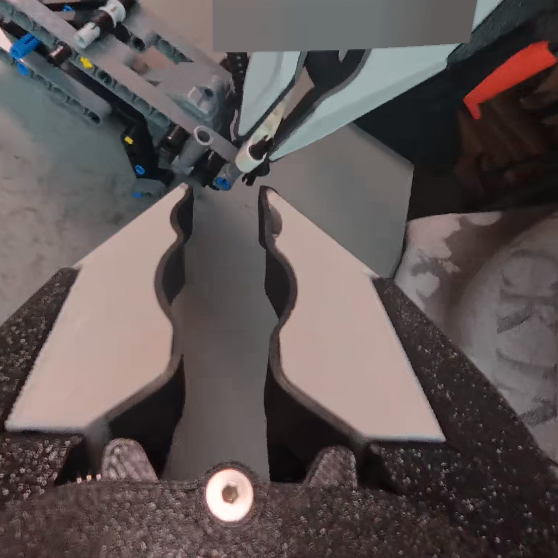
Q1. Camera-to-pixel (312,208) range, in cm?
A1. 25.4

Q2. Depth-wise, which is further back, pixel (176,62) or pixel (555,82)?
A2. pixel (555,82)

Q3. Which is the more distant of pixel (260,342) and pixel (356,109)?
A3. pixel (260,342)

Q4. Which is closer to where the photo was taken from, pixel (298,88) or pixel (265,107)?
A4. pixel (265,107)

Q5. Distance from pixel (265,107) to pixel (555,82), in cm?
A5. 327.8

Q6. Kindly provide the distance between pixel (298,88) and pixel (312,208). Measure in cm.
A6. 8.6

